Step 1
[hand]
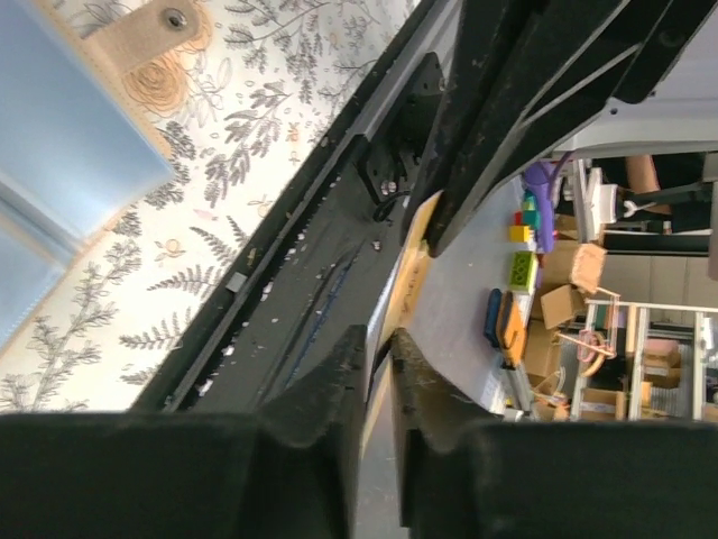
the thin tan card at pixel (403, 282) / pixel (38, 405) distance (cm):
18
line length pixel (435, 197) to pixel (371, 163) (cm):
31
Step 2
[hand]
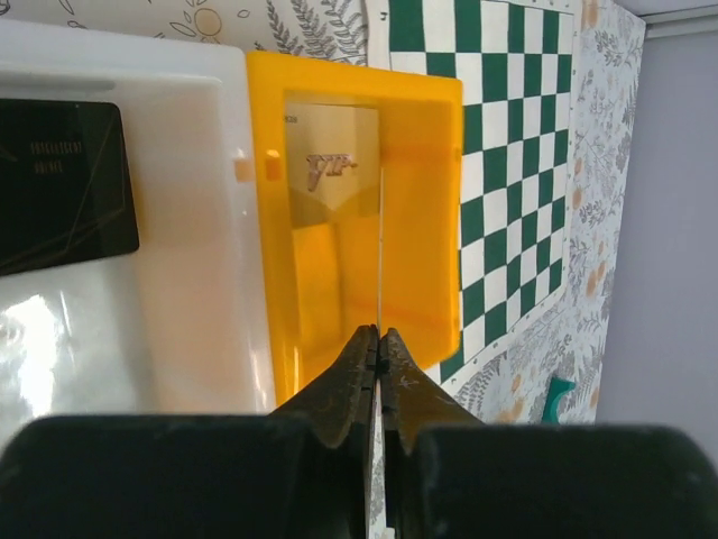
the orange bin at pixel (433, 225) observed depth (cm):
25
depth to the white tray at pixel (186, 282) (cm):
18
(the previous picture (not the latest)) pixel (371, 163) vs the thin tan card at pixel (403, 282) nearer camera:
thin tan card at pixel (403, 282)
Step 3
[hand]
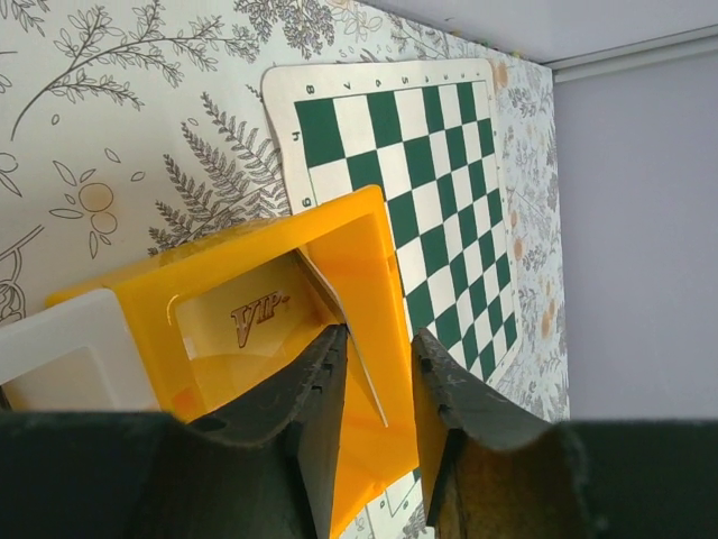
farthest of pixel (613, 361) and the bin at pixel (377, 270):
pixel (613, 361)
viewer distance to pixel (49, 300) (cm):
17
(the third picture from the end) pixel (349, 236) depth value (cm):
41
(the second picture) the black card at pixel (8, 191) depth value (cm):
15
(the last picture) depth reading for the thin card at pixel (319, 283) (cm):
22
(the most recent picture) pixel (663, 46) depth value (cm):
62
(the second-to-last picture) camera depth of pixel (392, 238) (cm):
27
